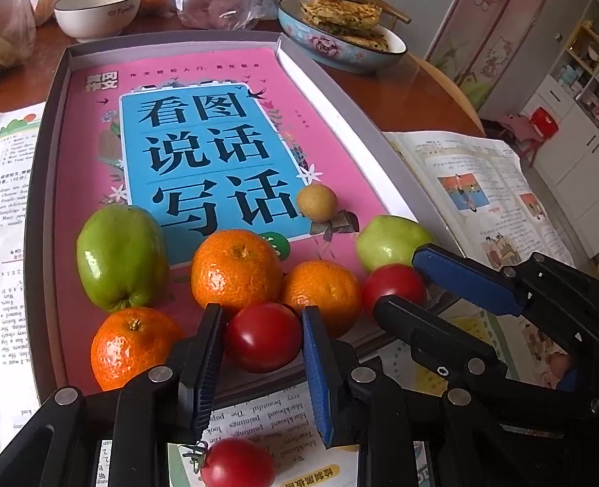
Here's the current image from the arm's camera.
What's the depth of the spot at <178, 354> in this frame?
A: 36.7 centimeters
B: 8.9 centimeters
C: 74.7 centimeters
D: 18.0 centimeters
B
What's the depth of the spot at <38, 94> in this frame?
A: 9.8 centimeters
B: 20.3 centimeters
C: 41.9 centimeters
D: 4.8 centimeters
B
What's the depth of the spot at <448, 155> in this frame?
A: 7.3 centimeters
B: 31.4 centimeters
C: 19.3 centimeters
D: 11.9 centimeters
B
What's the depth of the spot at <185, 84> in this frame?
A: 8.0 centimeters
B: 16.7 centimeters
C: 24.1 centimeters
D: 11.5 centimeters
C
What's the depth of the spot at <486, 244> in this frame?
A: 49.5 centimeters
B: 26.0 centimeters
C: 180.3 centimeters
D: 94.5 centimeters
B
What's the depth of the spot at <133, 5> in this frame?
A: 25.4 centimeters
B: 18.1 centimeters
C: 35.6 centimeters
A
